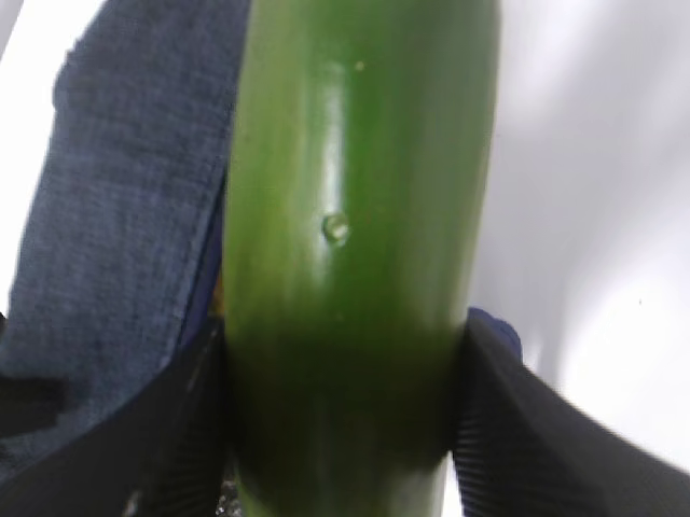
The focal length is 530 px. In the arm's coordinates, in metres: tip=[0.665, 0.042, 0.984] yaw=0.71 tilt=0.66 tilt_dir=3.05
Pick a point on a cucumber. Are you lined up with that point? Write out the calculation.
Cucumber: at (364, 119)
Where the gripper would land if it went straight down: (342, 349)
Gap right in the picture: about 0.022 m
Gap up in the picture: about 0.043 m
Picture right, in the arm's axes = (cos(yaw), sin(yaw)) = (cos(0.71), sin(0.71)) = (0.758, 0.652)
Picture up, in the arm's axes = (-sin(yaw), cos(yaw)) = (-0.652, 0.758)
Move = gap right * picture right + gap up * picture up = 0.022 * (0.758, 0.652) + 0.043 * (-0.652, 0.758) = (-0.011, 0.047) m
Target = tip + move = (0.665, 0.042) + (-0.011, 0.047) = (0.654, 0.089) m
Length of the move = sqrt((-0.011)^2 + 0.047^2) = 0.048 m
Lined up (within 0.02 m)? 0.048 >= 0.02, so no
